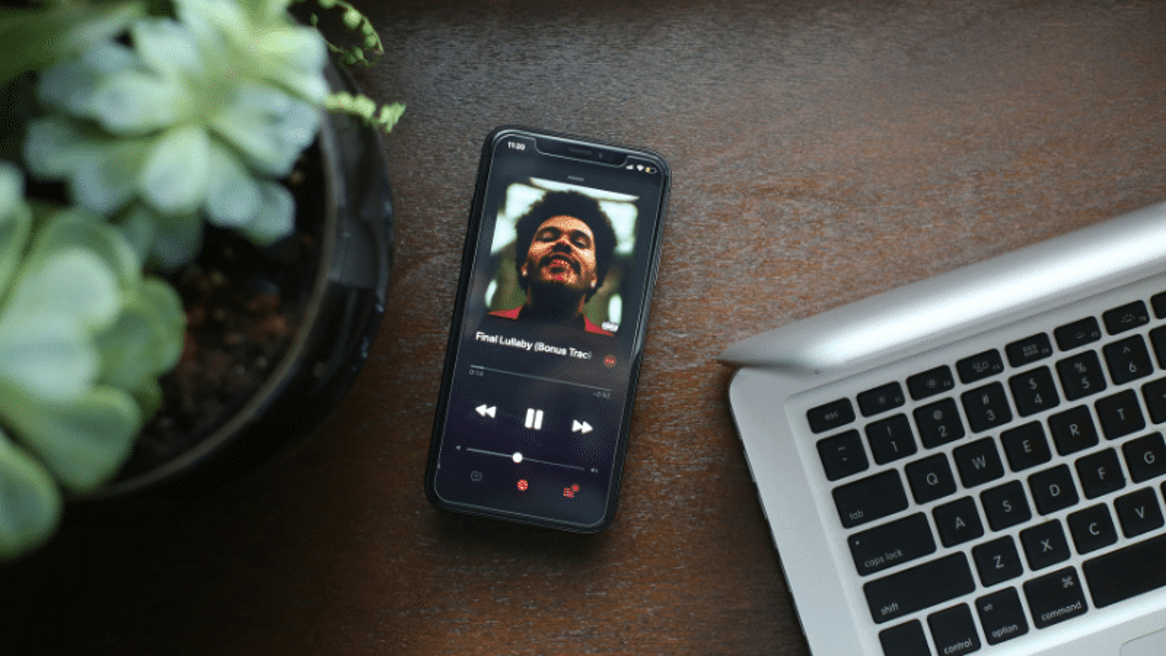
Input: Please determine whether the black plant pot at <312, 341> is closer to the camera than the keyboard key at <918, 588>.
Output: Yes
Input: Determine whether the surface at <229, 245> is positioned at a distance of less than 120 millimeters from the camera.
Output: No
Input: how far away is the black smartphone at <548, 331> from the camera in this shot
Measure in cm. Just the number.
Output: 39.8
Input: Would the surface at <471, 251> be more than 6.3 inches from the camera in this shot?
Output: Yes
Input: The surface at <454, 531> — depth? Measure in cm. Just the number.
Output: 39.1
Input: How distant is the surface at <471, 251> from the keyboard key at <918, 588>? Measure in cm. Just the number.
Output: 21.7
